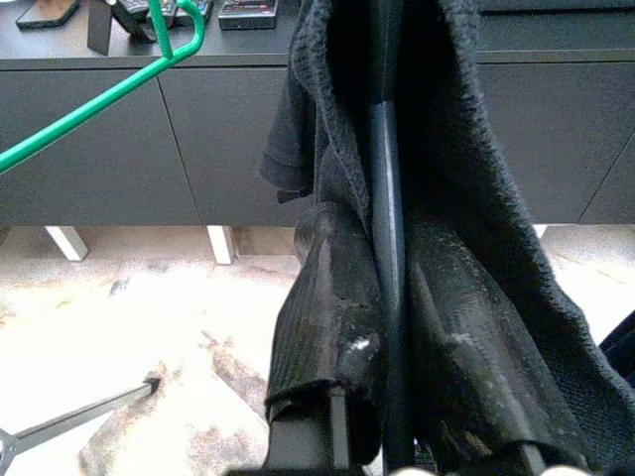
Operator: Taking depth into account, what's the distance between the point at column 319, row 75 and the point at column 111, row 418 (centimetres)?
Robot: 86.4 cm
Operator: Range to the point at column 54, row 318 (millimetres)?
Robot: 914 mm
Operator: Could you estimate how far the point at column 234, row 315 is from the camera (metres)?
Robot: 0.905 m
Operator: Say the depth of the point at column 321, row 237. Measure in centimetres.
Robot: 7.1 cm
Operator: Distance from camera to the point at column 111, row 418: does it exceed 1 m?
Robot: no
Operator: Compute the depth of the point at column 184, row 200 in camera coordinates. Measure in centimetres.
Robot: 75.4 cm
